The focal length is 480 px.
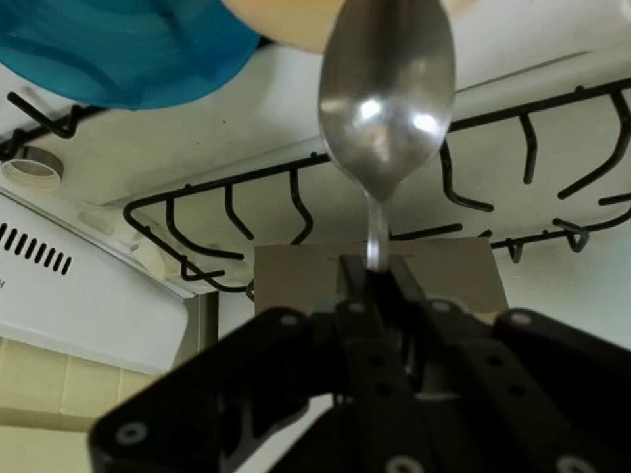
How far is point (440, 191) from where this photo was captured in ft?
1.355

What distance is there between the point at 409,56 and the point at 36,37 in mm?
171

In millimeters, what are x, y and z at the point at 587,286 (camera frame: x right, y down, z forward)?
(295, 55, 549)

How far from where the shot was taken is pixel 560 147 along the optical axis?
0.395 meters

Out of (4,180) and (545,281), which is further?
(545,281)

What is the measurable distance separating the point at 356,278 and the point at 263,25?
9.0 cm

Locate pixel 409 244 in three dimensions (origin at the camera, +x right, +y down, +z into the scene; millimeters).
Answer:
(86, 8, 453)

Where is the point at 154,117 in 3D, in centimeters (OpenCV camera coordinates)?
(-11.7, -8.6, 34.2)

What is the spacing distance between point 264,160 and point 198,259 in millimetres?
148

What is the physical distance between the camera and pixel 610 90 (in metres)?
0.338

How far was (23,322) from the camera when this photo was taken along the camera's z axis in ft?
1.415

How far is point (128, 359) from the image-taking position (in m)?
0.551

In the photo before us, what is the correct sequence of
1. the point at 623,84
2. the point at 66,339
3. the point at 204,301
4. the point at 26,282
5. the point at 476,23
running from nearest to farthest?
the point at 476,23 < the point at 623,84 < the point at 26,282 < the point at 66,339 < the point at 204,301

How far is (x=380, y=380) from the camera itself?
0.304 ft

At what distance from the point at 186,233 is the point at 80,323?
16.0 centimetres

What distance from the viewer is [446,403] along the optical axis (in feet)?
0.317

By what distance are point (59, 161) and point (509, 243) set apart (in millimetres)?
451

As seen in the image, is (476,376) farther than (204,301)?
No

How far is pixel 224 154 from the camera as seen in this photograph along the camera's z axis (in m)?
0.386

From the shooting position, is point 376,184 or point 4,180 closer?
point 376,184

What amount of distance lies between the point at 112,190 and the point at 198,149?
0.320 ft

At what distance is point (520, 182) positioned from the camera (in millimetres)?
437

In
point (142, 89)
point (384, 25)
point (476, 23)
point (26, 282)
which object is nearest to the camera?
point (384, 25)
